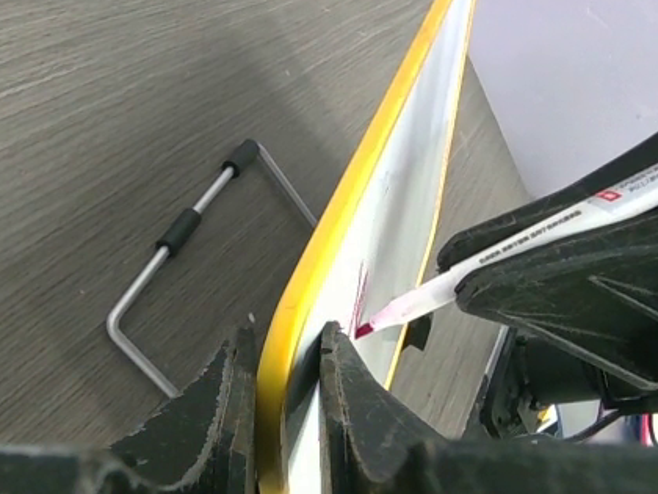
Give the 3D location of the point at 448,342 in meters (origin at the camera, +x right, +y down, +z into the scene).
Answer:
(0.093, 0.075, 0.484)

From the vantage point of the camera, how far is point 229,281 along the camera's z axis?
0.31 metres

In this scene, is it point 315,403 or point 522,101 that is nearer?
point 315,403

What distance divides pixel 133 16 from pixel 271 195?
117mm

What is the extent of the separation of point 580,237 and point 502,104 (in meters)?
0.61

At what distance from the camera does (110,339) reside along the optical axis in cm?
24.4

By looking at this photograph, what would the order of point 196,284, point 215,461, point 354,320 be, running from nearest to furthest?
1. point 215,461
2. point 354,320
3. point 196,284

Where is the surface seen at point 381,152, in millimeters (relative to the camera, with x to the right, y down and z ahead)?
(14, -24, 163)

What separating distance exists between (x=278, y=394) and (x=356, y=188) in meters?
0.06

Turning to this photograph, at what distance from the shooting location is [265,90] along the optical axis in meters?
0.38

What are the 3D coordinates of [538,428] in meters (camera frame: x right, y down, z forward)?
(0.186, 0.162, 0.550)

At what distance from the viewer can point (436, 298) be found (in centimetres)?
18.4

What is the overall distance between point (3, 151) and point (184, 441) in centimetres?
19.5

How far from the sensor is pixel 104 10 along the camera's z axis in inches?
11.45

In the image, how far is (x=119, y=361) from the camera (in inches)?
9.63

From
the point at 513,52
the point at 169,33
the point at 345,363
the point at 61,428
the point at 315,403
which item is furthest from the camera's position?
the point at 513,52

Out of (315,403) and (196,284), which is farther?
(196,284)

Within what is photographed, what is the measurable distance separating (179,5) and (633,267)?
26.8 centimetres

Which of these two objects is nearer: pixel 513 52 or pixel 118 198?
pixel 118 198

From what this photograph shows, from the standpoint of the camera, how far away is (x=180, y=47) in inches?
12.85

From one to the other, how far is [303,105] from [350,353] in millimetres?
306

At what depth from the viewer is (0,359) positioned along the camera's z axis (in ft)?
0.68

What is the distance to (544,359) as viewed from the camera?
0.54 metres
